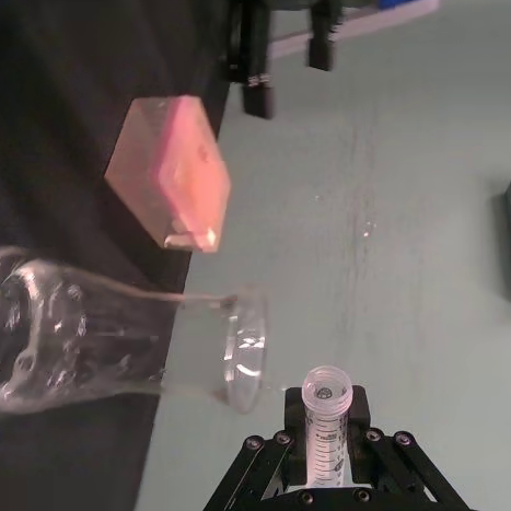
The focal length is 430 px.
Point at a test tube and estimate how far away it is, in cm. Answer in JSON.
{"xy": [327, 391], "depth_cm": 14.8}
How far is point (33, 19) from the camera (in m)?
0.242
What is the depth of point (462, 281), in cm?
78.1
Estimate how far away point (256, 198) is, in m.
0.889
